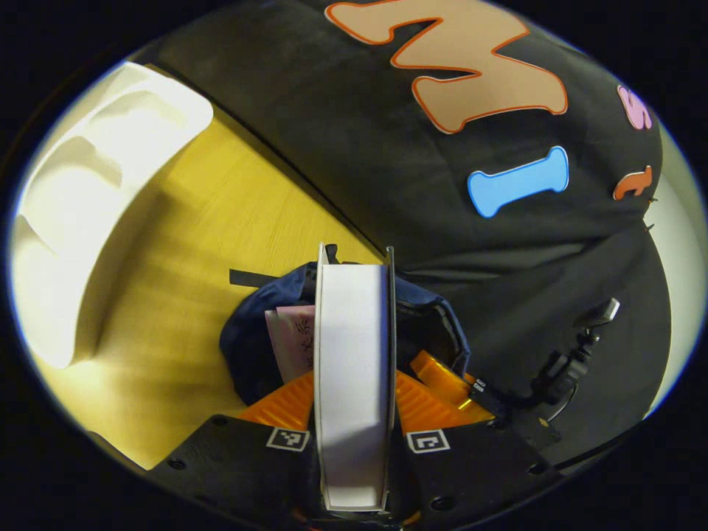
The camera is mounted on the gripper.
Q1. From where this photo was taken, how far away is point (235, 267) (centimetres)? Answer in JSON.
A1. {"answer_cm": 34.6}

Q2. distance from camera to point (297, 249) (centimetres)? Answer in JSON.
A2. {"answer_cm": 48.5}

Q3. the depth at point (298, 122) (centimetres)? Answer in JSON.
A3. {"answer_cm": 35.3}

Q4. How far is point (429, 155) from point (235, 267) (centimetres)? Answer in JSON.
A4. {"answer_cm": 41.2}

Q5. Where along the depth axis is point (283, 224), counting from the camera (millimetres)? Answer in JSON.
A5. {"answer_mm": 468}

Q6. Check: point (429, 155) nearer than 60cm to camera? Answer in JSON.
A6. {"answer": true}

